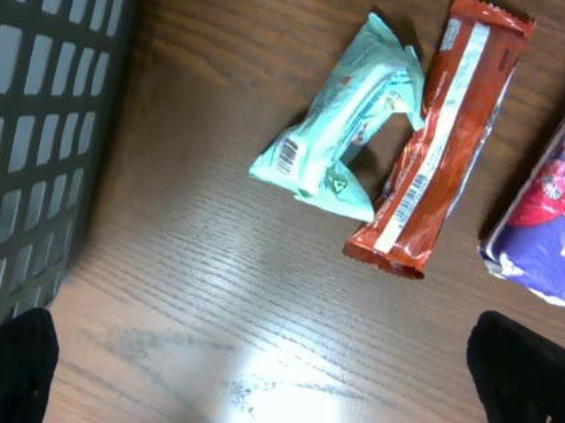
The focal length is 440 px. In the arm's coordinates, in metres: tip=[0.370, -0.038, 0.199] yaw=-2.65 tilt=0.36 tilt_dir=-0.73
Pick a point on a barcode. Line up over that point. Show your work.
Barcode: at (289, 147)
Spot straight below the gripper: (297, 196)
Error right in the image ~ -0.003 m
Error up in the image ~ 0.035 m
Image right, in the arm's axes = (cos(yaw), sin(yaw)) = (cos(-2.65), sin(-2.65)) = (-0.882, -0.472)
Image up, in the arm's axes = (-sin(yaw), cos(yaw)) = (0.472, -0.882)
Move = error right * image right + error up * image up = -0.003 * (-0.882, -0.472) + 0.035 * (0.472, -0.882) = (0.019, -0.029) m
Goal = tip + move = (0.370, -0.038) + (0.019, -0.029) = (0.389, -0.067) m
Distance to move = sqrt(0.019**2 + (-0.029)**2) = 0.035 m
Lined up to begin with (within 0.02 m)? 0.035 >= 0.02, so no
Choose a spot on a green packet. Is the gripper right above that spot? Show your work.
Green packet: at (372, 86)
Spot straight below the gripper: (297, 196)
Error right in the image ~ 0.043 m
Error up in the image ~ 0.070 m
Image right, in the arm's axes = (cos(yaw), sin(yaw)) = (cos(-2.65), sin(-2.65)) = (-0.882, -0.472)
Image up, in the arm's axes = (-sin(yaw), cos(yaw)) = (0.472, -0.882)
Move = error right * image right + error up * image up = 0.043 * (-0.882, -0.472) + 0.070 * (0.472, -0.882) = (-0.005, -0.082) m
Goal = tip + move = (0.370, -0.038) + (-0.005, -0.082) = (0.365, -0.120) m
Distance to move = sqrt((-0.005)**2 + (-0.082)**2) = 0.082 m
Lined up (within 0.02 m)? 0.082 >= 0.02, so no
